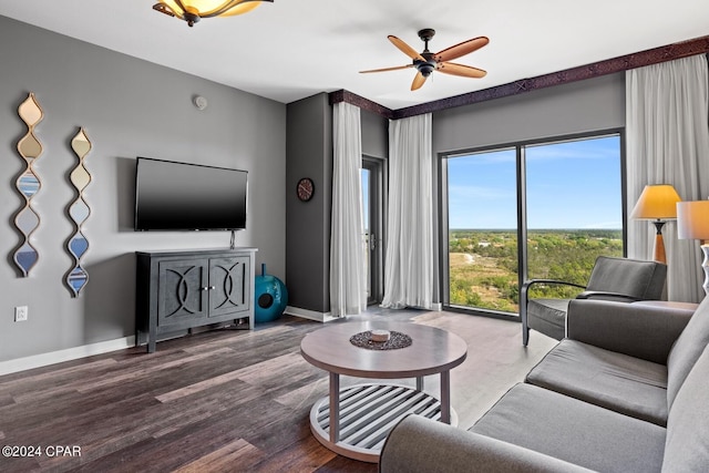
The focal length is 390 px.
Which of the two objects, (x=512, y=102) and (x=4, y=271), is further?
(x=512, y=102)

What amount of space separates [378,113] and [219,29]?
8.17ft

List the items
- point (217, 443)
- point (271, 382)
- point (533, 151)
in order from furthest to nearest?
point (533, 151) > point (271, 382) > point (217, 443)

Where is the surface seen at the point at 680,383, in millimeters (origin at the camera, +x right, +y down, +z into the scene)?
(1088, 491, 1284)

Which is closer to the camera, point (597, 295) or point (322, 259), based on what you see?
point (597, 295)

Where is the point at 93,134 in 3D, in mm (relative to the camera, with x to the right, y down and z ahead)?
(-2260, -883, 3336)

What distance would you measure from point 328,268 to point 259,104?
7.07 feet

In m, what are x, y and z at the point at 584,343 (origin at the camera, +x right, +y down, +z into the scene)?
(1.23, 0.58, 2.06)

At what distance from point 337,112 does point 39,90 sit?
279cm

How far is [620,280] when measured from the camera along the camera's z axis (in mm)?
3043

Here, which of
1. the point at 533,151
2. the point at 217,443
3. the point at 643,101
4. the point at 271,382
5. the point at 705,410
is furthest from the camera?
the point at 533,151

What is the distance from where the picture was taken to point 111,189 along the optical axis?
345 cm

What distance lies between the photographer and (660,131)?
11.4 ft

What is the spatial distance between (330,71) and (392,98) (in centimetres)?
114

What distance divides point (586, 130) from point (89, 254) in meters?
4.89

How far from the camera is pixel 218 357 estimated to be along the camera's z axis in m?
3.22

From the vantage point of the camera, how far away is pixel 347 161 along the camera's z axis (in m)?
4.66

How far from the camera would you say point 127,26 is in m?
3.05

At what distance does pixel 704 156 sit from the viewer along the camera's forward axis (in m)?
3.30

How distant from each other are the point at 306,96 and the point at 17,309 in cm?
351

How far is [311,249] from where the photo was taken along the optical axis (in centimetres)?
468

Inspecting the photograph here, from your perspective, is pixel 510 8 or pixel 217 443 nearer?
pixel 217 443

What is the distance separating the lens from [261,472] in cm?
170
